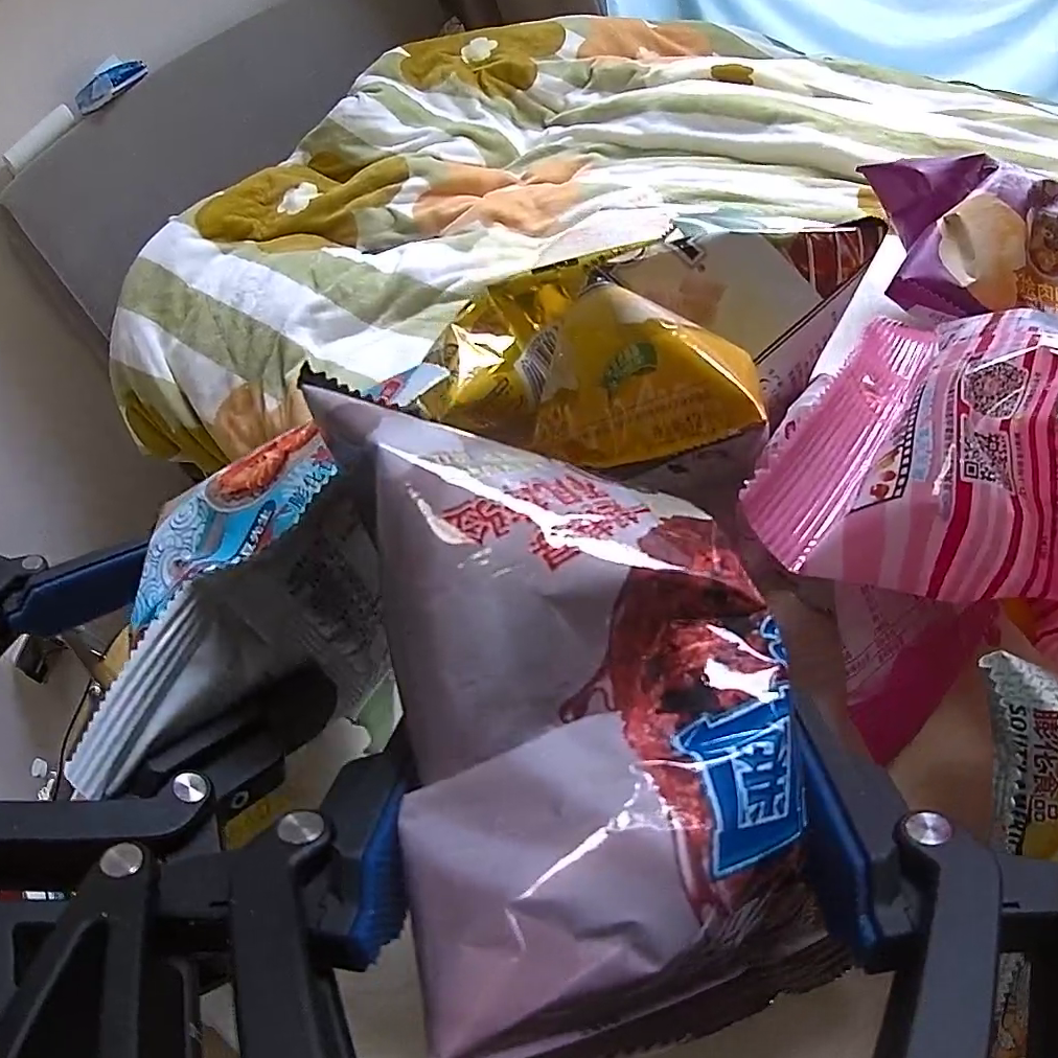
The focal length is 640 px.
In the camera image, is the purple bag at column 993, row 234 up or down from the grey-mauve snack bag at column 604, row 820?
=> up
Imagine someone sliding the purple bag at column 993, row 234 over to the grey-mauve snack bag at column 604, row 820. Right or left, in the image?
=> left
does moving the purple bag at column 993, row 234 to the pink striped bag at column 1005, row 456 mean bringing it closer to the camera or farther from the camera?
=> closer
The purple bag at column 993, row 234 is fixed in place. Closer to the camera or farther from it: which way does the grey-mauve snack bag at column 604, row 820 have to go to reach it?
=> farther
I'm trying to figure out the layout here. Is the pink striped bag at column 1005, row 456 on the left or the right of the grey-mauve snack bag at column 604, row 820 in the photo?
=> right
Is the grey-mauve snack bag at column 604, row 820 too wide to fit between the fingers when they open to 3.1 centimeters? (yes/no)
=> yes
